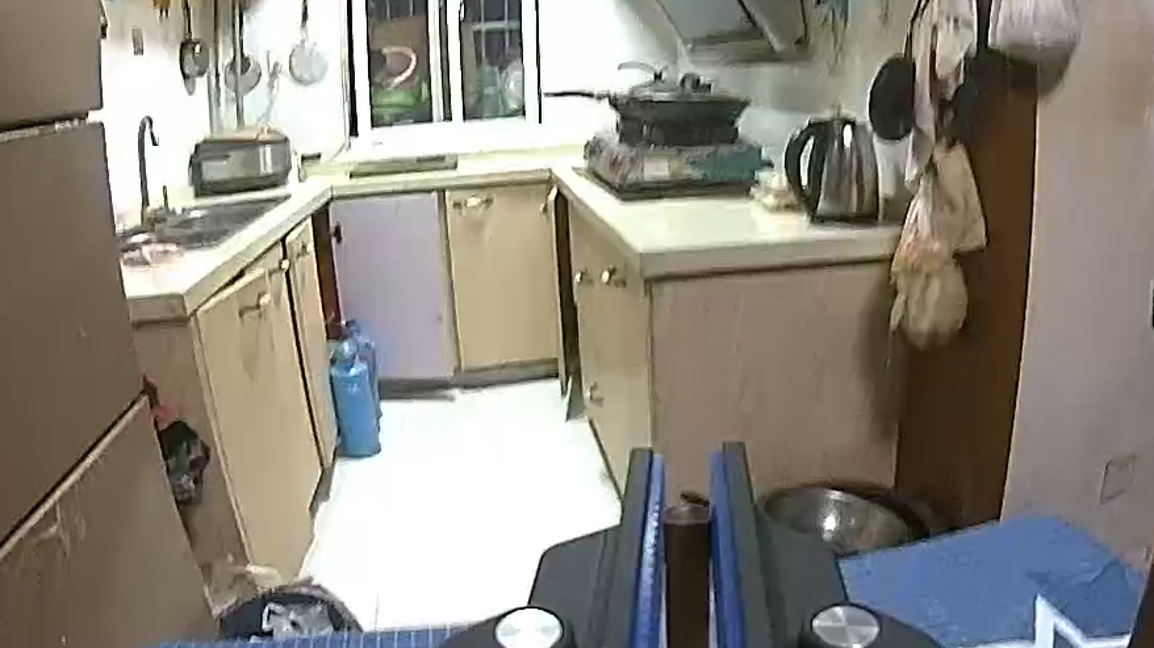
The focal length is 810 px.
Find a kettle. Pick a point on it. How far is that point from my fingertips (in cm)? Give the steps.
Where the fingertips would meet: pixel (686, 491), depth ≈ 13.1 cm
Kettle: pixel (833, 174), depth ≈ 158.0 cm
Forward = object depth - fingertip depth = 158.0 - 13.1 = 144.9 cm
Right of the fingertips ≈ 29.0 cm
Down from the fingertips ≈ -24.7 cm
Distance = √(forward² + right² + down²) = √(144.9² + 29.0² + (-24.7)²) = 149.8 cm
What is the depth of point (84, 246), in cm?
71.3
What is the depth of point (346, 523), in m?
1.943
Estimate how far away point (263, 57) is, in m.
2.737
